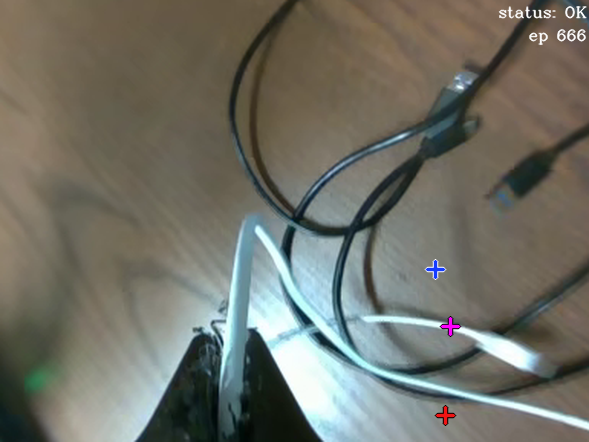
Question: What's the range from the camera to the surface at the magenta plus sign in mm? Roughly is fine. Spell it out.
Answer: Two hundred ninety millimetres

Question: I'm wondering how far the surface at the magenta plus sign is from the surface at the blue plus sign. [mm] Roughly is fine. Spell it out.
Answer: Thirty-one millimetres

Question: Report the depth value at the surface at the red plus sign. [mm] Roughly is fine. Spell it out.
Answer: Two hundred ninety-three millimetres

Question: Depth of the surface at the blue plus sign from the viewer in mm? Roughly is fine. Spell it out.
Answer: Two hundred ninety-three millimetres

